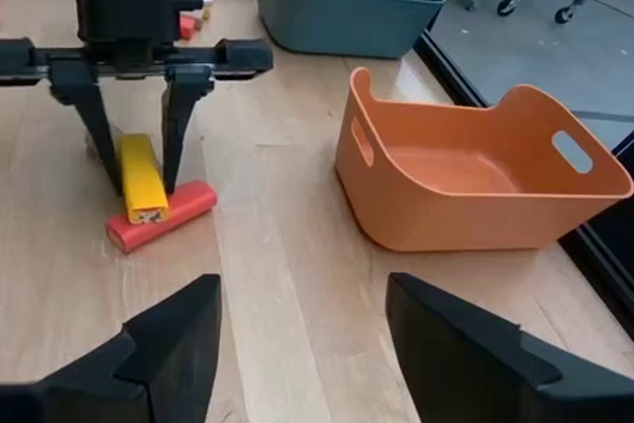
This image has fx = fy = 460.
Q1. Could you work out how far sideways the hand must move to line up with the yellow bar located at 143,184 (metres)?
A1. Approximately 0.089 metres to the left.

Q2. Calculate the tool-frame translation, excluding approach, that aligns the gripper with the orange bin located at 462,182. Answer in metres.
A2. You'd move 0.171 metres to the right and 0.064 metres down.

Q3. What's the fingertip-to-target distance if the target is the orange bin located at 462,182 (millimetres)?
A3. Close to 353 millimetres.

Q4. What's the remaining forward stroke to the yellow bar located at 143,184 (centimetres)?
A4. 18.8 centimetres along the approach axis.

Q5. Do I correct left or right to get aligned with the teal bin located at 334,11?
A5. Hmm, right.

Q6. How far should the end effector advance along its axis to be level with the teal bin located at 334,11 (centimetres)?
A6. 42.6 centimetres more.

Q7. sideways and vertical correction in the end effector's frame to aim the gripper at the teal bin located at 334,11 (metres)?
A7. To line the gripper up with the teal bin located at 334,11 in its own frame, it should move 0.063 metres to the right and 0.085 metres up.

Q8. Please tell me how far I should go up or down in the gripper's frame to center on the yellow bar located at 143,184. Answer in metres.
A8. The gripper's vertical error to the yellow bar located at 143,184, expressed in its own frame, is 0.031 metres down.

